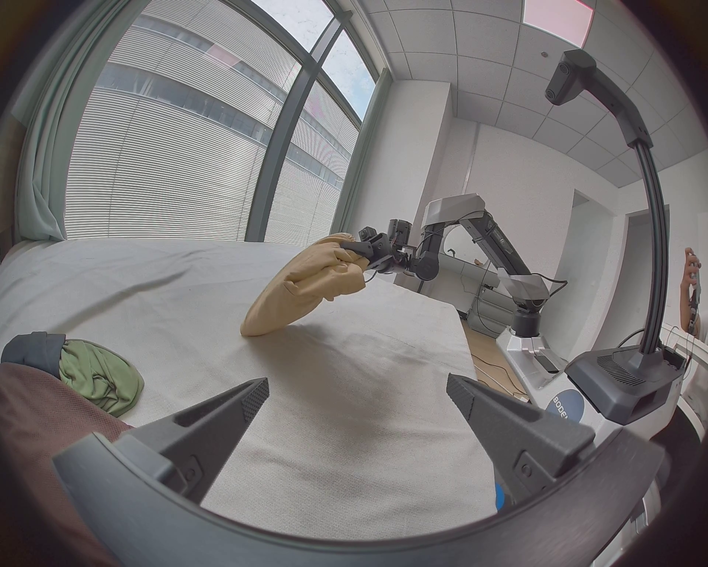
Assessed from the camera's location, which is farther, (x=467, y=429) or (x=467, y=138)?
(x=467, y=138)

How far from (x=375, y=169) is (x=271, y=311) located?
7.477ft

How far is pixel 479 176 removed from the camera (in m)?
2.224

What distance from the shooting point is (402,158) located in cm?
193.1

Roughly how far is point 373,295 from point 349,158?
6.436ft

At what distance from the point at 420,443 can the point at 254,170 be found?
1.707 meters

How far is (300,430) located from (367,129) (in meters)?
2.625

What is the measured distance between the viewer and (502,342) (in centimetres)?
45.1

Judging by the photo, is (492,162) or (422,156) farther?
(492,162)

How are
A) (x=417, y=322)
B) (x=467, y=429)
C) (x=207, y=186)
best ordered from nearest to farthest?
(x=467, y=429) < (x=417, y=322) < (x=207, y=186)

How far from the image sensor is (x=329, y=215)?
7.064 feet

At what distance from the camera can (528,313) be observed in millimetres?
402

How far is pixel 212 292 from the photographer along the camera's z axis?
17.34 inches

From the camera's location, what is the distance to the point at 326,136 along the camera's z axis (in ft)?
5.327

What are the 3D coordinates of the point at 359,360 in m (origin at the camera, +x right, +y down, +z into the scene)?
(0.013, 0.164, 0.390)

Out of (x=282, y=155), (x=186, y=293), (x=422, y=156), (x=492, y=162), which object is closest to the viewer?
(x=186, y=293)

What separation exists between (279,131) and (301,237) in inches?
39.49

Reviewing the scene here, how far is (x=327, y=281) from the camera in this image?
0.276 m

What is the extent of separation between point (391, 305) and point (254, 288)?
20.85 inches

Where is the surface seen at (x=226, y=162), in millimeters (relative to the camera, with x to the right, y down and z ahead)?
(-842, -804, 992)

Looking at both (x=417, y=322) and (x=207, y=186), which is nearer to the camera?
(x=417, y=322)

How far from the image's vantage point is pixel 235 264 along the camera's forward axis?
706 millimetres

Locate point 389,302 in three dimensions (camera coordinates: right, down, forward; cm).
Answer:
(16.0, 8.4, 83.3)
